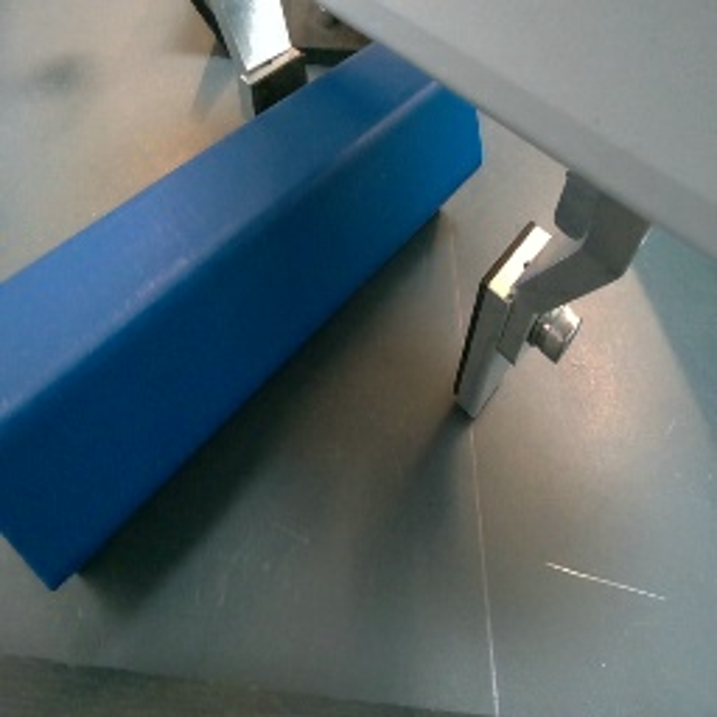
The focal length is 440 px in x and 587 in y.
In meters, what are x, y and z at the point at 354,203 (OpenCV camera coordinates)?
(0.001, -0.031, 0.115)

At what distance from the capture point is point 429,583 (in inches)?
4.30

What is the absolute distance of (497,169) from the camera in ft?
0.61

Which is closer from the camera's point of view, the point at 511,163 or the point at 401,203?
the point at 401,203

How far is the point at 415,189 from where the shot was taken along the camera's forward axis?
0.428 feet

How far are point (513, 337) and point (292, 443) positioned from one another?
0.212 ft

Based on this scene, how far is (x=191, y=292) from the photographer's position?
0.335 feet

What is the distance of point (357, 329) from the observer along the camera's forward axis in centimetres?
14.4

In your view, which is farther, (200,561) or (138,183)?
(138,183)

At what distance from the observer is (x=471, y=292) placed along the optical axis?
0.15 meters

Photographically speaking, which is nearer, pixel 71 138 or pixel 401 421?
pixel 401 421

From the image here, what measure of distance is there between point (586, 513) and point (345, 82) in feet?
0.37

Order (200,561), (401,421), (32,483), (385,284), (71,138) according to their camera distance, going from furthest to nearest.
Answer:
(71,138), (385,284), (401,421), (200,561), (32,483)

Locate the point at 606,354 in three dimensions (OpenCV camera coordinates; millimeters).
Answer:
(85, -1, 144)

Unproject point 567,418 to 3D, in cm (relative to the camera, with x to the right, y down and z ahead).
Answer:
(6.6, 1.4, 13.2)

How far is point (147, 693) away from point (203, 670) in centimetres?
1.2

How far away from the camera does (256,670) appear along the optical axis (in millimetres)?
99

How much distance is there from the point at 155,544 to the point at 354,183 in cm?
8.7

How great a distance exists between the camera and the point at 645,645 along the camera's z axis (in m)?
0.10

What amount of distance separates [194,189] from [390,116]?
0.05 m

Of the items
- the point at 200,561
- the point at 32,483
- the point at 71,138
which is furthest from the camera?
the point at 71,138

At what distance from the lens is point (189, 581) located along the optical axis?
0.11m
